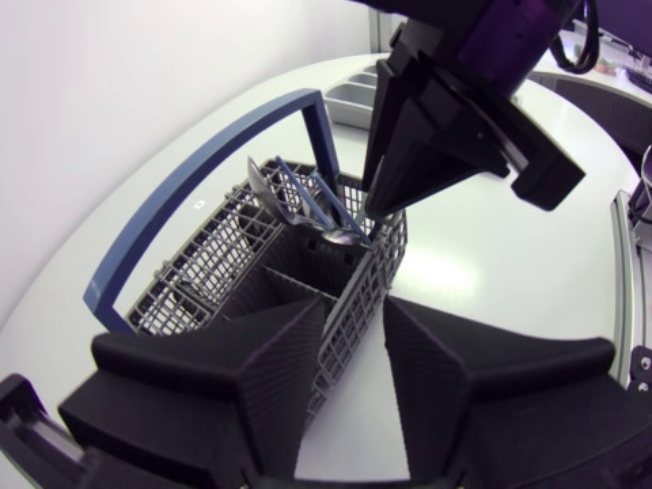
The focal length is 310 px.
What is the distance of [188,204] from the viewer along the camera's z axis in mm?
475

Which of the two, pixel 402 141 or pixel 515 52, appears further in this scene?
pixel 402 141

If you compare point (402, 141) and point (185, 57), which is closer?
point (402, 141)

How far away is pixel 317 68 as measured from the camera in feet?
2.60

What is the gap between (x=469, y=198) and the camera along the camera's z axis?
39.5cm

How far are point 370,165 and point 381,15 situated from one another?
2.895 ft

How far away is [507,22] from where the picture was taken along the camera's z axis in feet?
0.26

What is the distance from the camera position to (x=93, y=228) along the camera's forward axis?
0.48 meters

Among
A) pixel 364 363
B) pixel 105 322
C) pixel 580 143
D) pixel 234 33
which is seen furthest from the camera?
pixel 234 33

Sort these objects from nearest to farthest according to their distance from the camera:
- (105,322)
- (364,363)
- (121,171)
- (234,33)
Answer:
(105,322)
(364,363)
(121,171)
(234,33)

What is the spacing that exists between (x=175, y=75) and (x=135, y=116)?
138mm

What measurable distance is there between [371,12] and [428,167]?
920mm

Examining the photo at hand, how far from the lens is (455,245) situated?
0.35 metres

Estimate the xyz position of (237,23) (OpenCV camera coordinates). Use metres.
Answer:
(-0.252, -0.574, 0.638)

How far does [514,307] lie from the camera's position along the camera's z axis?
28.8cm

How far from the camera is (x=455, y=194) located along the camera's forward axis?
405 mm

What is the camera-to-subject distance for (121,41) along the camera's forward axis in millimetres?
427

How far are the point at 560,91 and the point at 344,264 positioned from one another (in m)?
2.09

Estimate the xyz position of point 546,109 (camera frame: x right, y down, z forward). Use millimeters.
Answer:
(517, -313, 536)

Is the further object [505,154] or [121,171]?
[121,171]

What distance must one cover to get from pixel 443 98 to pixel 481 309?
26.1cm

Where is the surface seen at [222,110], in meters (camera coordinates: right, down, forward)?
(-0.267, -0.329, 0.690)

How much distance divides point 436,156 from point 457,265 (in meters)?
0.24
